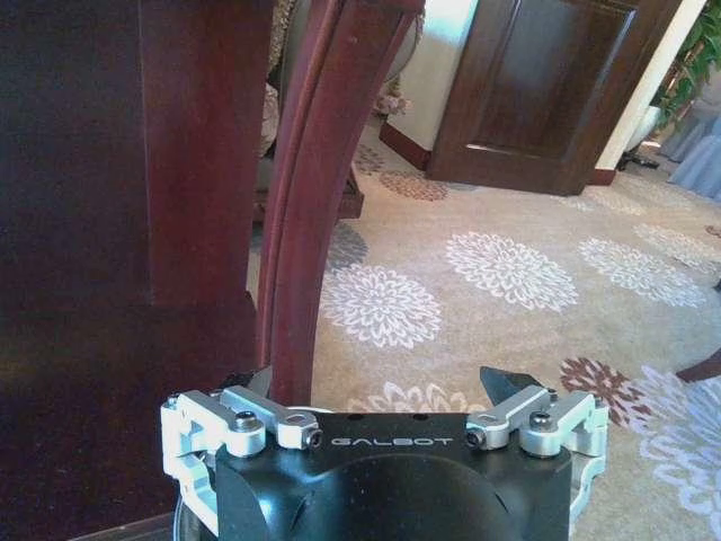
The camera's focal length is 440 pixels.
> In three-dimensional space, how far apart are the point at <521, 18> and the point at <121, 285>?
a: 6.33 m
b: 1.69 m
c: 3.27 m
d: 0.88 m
b
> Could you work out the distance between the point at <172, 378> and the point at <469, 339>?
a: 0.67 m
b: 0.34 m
a
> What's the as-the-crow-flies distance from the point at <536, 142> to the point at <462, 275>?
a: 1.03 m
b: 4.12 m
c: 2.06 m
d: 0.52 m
a
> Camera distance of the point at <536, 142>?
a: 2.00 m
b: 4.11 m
a
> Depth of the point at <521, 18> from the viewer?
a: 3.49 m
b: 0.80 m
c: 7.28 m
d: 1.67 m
d
